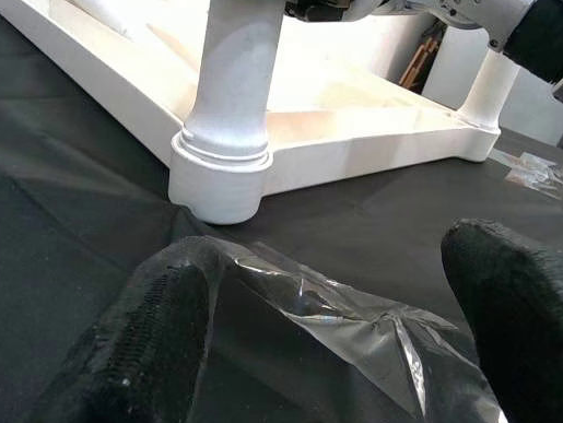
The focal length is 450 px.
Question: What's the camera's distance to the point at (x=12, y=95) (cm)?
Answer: Approx. 34.9 centimetres.

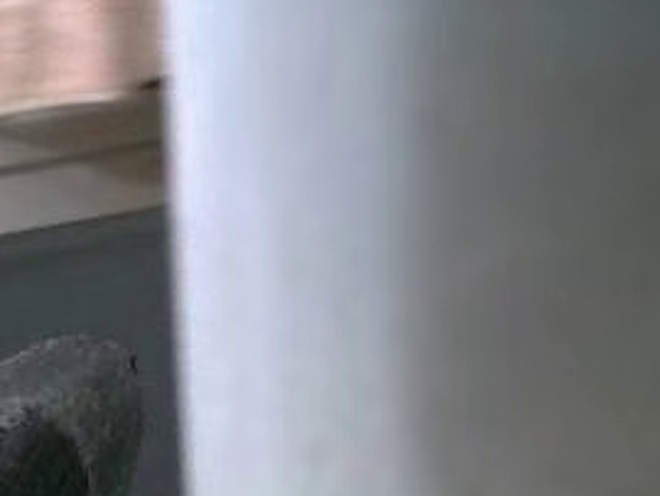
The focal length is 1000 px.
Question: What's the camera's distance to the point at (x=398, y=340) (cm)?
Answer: Approx. 4.1 centimetres.

